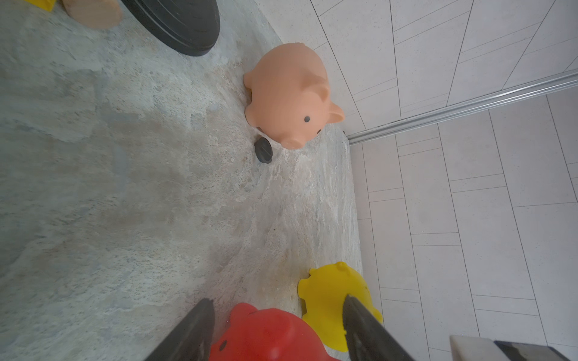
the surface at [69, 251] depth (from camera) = 4 inches
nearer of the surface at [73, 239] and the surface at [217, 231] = The surface at [73, 239]
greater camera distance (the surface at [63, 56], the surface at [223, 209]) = The surface at [223, 209]
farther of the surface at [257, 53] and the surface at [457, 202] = The surface at [457, 202]
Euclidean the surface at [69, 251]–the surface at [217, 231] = 4 inches
